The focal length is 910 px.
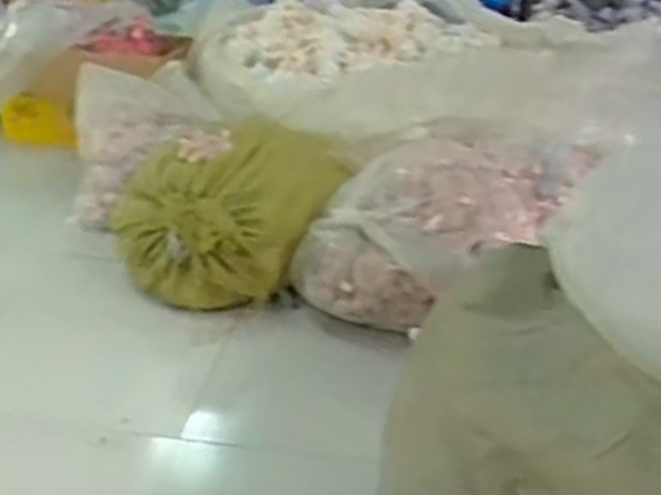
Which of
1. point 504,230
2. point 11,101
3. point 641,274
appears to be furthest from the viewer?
point 11,101

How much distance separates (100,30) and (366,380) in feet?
4.150

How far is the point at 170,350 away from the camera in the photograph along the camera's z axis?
179.7cm

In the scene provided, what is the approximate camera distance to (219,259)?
5.536 feet

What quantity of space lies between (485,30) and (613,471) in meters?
1.796

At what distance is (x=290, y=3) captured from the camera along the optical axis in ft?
7.612

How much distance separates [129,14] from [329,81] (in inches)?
26.59

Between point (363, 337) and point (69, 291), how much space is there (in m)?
0.576

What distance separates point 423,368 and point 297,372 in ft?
2.406

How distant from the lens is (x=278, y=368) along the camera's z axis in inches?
70.24

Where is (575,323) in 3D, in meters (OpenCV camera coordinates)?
(0.250, 0.077, 0.936)

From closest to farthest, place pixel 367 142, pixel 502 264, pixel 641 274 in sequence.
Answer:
pixel 641 274 < pixel 502 264 < pixel 367 142

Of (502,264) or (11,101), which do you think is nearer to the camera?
(502,264)

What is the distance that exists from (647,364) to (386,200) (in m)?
0.902

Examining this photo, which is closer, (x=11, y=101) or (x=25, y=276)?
(x=25, y=276)

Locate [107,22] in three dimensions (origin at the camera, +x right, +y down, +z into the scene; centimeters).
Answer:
(-58.8, -59.4, 240.5)

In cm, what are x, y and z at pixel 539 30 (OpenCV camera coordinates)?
(53.8, -55.7, 235.8)

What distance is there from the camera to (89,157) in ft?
6.894

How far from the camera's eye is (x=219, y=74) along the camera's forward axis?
7.059 feet

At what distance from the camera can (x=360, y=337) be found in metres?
1.735

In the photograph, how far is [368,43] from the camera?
2255 millimetres

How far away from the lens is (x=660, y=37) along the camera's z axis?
2120 mm

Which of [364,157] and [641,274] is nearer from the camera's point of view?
[641,274]
